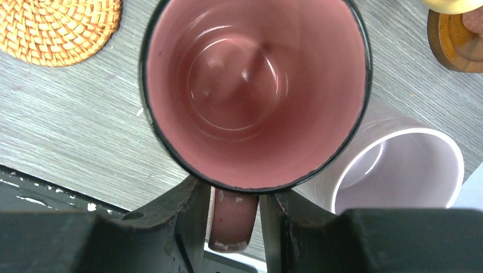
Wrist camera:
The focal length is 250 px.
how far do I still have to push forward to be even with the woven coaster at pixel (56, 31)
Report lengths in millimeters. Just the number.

93

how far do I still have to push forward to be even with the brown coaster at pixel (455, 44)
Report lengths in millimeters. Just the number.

123

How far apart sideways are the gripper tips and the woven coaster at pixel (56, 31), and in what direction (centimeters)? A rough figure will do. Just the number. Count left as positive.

13

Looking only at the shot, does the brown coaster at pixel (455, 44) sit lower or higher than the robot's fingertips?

higher

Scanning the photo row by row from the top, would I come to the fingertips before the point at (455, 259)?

yes

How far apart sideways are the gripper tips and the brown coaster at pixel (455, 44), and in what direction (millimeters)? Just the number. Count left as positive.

-198

